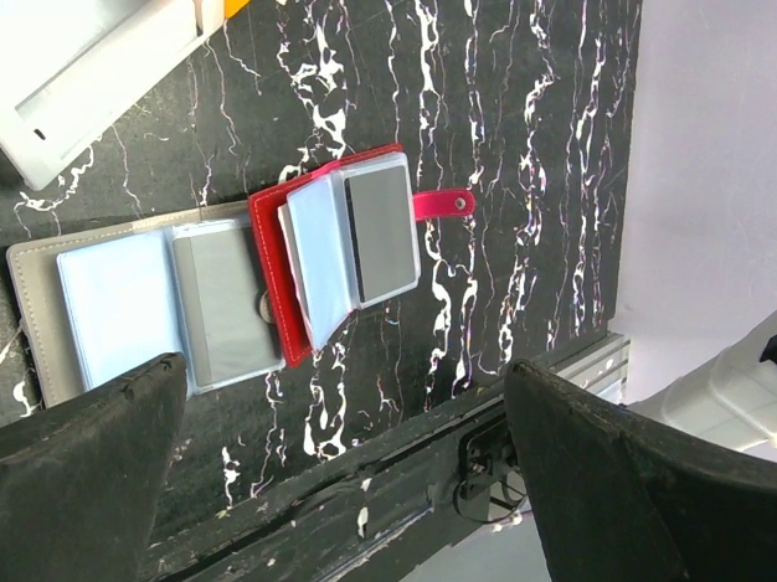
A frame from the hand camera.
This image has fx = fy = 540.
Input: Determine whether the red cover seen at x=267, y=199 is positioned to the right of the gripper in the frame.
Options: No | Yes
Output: No
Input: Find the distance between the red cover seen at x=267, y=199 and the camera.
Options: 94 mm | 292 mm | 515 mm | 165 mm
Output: 292 mm
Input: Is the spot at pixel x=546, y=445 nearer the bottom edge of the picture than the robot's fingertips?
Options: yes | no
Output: yes
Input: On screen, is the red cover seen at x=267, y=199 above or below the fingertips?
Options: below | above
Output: above
